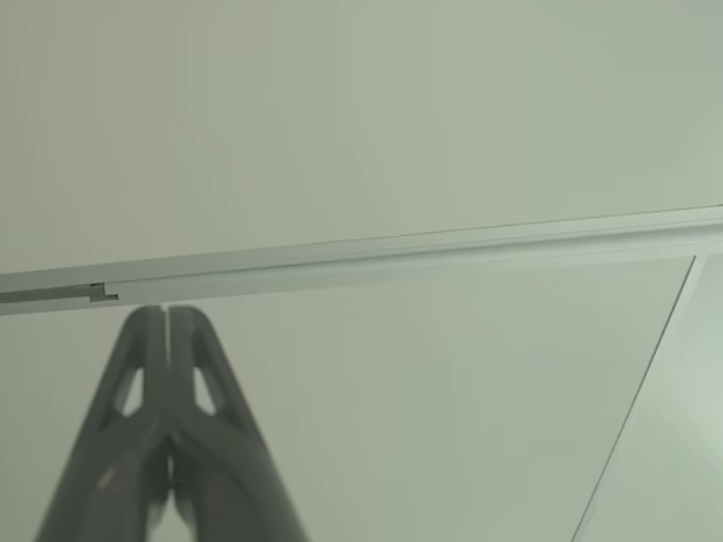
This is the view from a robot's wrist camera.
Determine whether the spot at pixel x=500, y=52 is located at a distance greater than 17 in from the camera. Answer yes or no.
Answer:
yes
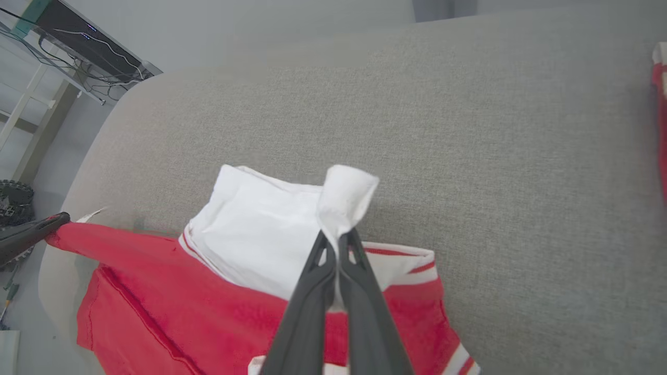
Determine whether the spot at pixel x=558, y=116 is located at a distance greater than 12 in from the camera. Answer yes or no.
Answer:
no
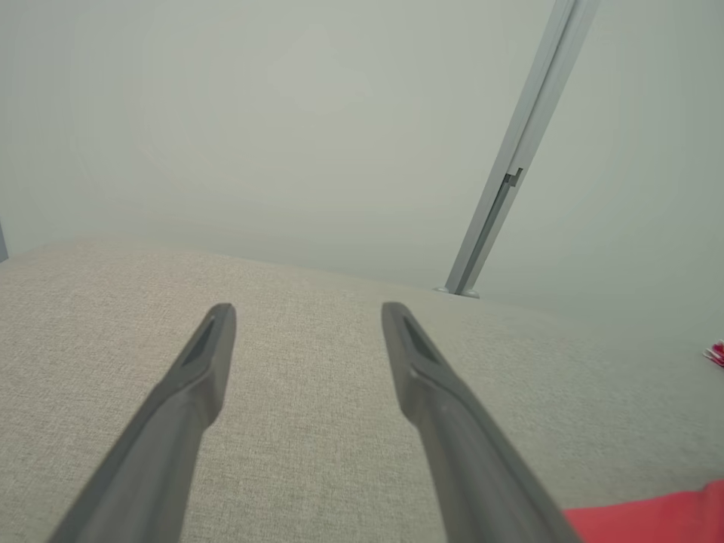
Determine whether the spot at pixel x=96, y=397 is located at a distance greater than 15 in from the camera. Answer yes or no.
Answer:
no
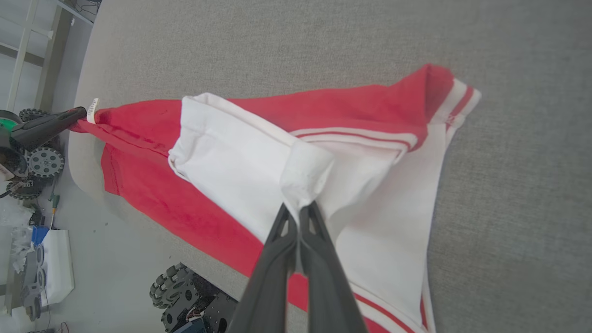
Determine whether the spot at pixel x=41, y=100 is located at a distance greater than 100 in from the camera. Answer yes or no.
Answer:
no
